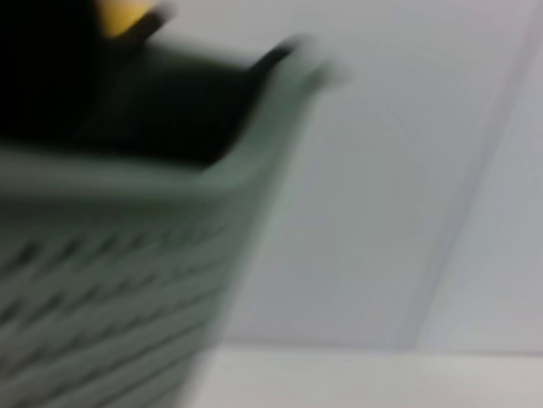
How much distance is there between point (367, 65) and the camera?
47.4cm

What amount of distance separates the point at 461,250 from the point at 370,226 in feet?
0.405

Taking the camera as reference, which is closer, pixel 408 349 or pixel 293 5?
pixel 293 5

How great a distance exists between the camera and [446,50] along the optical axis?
50.9 cm

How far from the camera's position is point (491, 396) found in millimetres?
603

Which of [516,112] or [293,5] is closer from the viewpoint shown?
[293,5]

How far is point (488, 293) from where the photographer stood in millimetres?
656

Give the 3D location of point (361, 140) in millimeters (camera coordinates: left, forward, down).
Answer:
(-75, 507, -54)

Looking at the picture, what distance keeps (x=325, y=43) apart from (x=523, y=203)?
0.314 metres

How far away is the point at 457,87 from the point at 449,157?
65 mm

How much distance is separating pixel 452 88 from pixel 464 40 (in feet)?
0.134

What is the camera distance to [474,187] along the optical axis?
0.590 m

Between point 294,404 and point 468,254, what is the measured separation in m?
0.249

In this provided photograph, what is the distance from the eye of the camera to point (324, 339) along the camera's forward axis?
562 millimetres

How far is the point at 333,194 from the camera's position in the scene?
0.516m

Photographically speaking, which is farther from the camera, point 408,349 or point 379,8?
point 408,349

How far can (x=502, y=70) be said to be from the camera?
554 millimetres

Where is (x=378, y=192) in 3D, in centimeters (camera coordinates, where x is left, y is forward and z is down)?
(-9.5, 53.7, -1.0)

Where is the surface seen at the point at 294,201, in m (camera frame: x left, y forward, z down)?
(-0.019, 0.502, -0.002)

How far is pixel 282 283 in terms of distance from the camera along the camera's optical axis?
52.0 centimetres

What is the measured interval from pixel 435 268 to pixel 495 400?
0.453 ft
